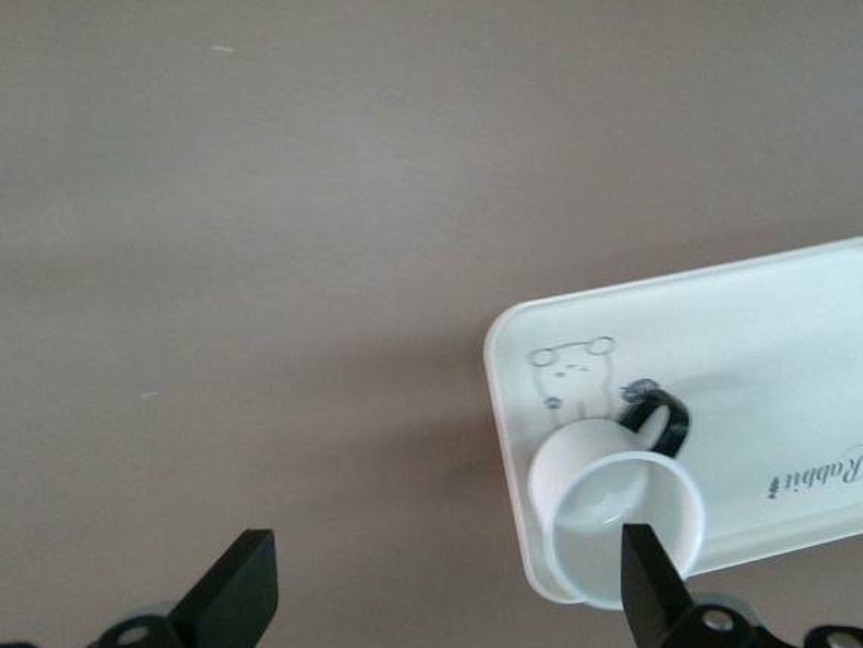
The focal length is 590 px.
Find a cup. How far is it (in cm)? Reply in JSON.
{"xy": [591, 504], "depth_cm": 41.9}
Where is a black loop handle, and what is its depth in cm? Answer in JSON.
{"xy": [657, 398], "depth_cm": 39.9}
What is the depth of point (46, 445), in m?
0.376
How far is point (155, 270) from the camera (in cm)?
37.2
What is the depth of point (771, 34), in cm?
40.0
